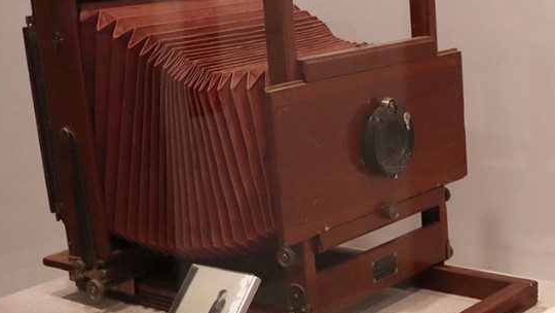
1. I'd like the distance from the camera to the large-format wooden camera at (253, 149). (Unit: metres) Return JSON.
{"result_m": 1.55}
